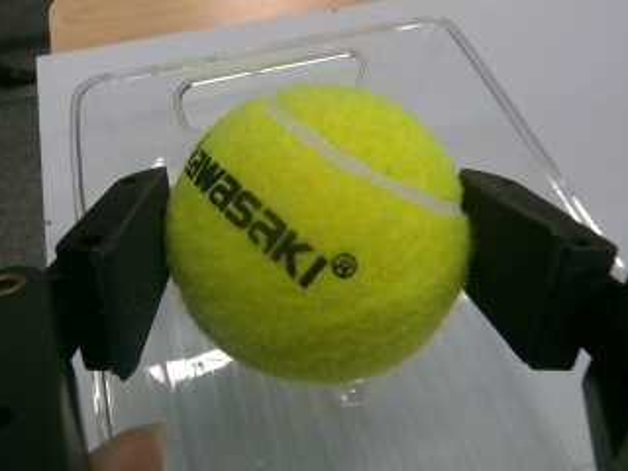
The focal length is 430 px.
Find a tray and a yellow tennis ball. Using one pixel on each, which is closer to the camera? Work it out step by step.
Tray: at (497, 108), depth ~ 26.0 cm
Yellow tennis ball: at (318, 230), depth ~ 8.1 cm
Comparison: 8.1 < 26.0
Closer: yellow tennis ball
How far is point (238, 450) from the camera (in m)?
0.17
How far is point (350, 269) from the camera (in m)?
0.08
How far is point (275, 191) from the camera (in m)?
0.08
